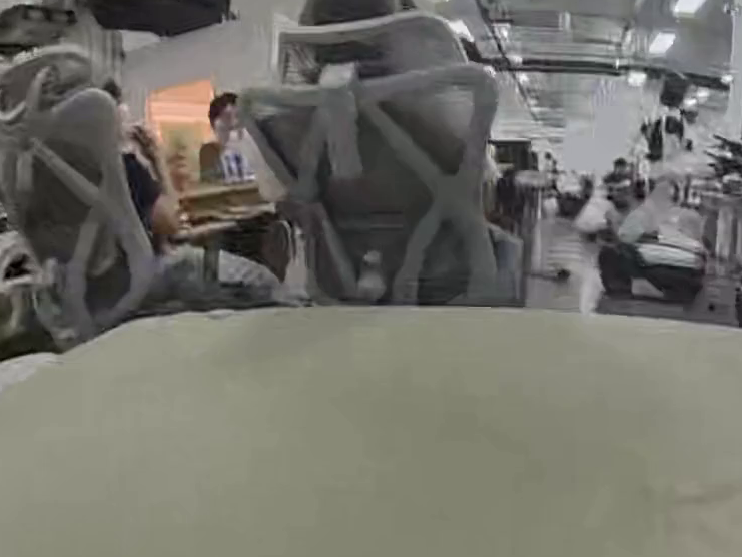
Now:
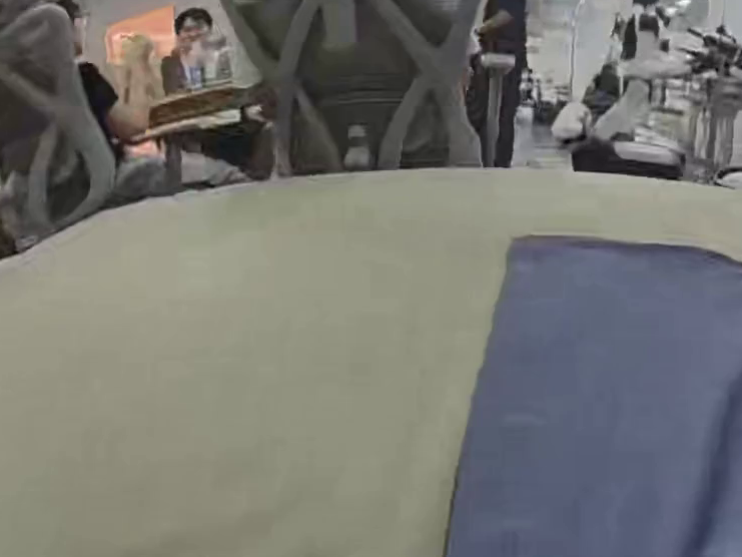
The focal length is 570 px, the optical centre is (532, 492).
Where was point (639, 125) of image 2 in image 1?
[663, 224]
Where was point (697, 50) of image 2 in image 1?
[721, 155]
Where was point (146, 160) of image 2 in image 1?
[184, 257]
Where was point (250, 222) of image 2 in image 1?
[287, 381]
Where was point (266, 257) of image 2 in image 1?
[308, 453]
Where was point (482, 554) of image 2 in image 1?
out of view
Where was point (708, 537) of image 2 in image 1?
out of view
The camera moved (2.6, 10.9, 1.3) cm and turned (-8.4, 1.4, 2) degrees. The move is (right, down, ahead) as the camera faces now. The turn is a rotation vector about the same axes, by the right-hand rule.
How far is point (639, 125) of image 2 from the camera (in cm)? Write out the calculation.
Match in image 1: (663, 224)
Lens distortion: too large to triangulate
Estimated depth: about 338.4 cm
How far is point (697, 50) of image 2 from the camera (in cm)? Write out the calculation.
Match in image 1: (721, 155)
Lens distortion: too large to triangulate
Estimated depth: about 242.0 cm
